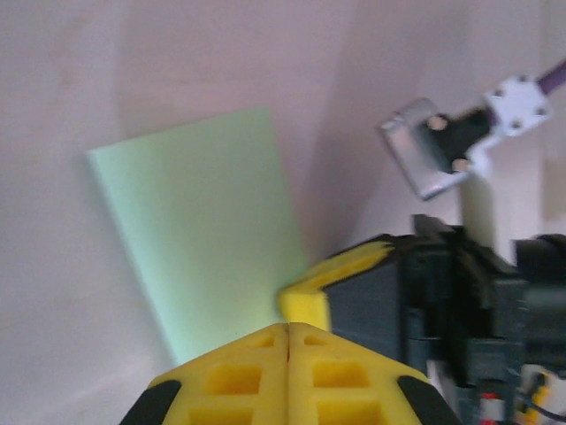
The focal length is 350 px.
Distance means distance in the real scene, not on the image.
How far is pixel (226, 312) to pixel (513, 304)? Use a full sentence.
=> Pixel (226, 312) and pixel (513, 304) are 12 centimetres apart.
the depth at pixel (513, 304)? Use a full sentence.
=> Measured from the camera, pixel (513, 304) is 12 centimetres away.
Distance of pixel (221, 247) relative to pixel (49, 199)? Use a full sentence.
=> In the real scene, pixel (49, 199) and pixel (221, 247) are separated by 7 centimetres, point to point.
Report the depth value at pixel (514, 215). Use a full sentence.
=> The image puts pixel (514, 215) at a depth of 43 centimetres.
